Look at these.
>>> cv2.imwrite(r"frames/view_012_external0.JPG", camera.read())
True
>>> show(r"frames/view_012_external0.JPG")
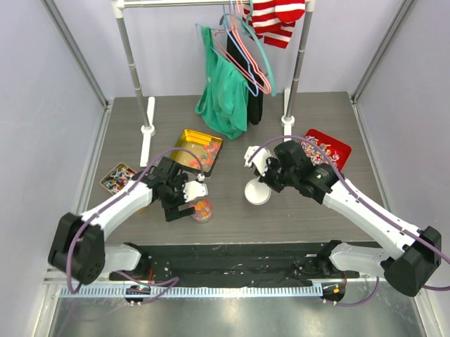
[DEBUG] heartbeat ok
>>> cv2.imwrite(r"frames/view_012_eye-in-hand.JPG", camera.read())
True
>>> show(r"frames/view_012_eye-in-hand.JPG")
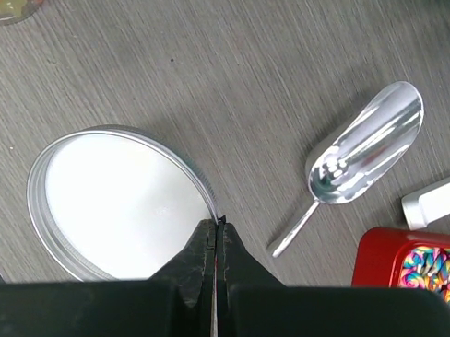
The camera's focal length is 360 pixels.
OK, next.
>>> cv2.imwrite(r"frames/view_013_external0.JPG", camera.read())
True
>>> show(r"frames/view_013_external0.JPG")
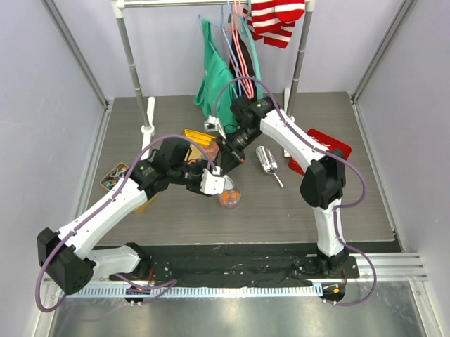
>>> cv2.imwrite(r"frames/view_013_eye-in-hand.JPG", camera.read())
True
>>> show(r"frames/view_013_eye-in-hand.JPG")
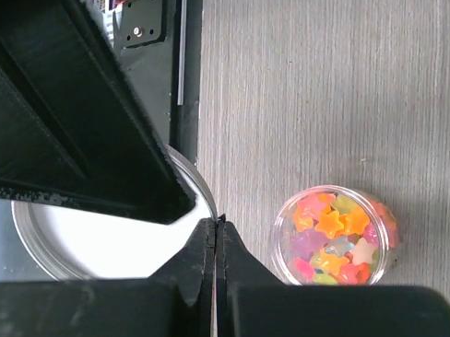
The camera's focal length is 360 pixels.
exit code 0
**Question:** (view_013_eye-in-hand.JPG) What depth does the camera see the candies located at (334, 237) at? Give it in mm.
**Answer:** 270 millimetres.

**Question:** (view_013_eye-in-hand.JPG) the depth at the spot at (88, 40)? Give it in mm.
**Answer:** 93 millimetres.

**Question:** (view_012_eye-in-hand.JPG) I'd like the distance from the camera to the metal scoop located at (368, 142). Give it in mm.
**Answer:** 294 millimetres.

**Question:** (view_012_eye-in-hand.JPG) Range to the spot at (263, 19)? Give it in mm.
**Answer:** 315 millimetres.

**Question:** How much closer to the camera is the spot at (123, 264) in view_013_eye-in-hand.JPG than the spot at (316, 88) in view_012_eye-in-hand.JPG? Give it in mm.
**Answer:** 163 millimetres.

